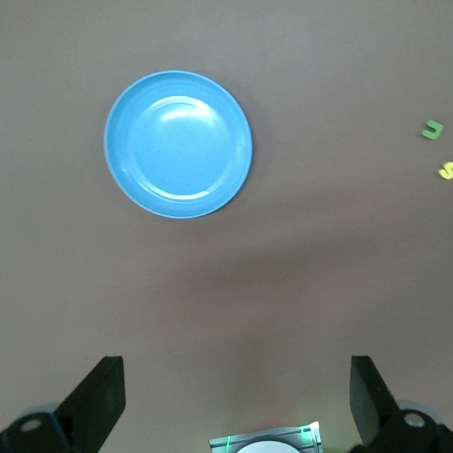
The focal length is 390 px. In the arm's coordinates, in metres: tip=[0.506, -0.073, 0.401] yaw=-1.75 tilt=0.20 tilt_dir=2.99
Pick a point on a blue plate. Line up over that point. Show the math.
Blue plate: pixel (178, 145)
Where the gripper would land: (253, 182)
Error right in the image ≈ -0.103 m
Error up in the image ≈ 0.056 m
Image right, in the arm's axes = (cos(yaw), sin(yaw)) = (cos(-1.75), sin(-1.75)) = (-0.178, -0.984)
Image up, in the arm's axes = (-sin(yaw), cos(yaw)) = (0.984, -0.178)
Move = error right × image right + error up × image up = -0.103 × (-0.178, -0.984) + 0.056 × (0.984, -0.178) = (0.073, 0.091) m
New position = tip + move = (0.506, -0.073) + (0.073, 0.091) = (0.579, 0.018) m
Distance to move = √(0.073² + 0.091²) = 0.117 m
Lined up already (within 0.02 m)? 0.117 ≥ 0.02, so no
